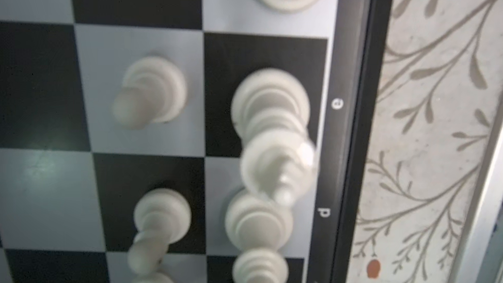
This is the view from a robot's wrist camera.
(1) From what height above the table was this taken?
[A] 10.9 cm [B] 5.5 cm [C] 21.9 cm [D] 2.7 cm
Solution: A
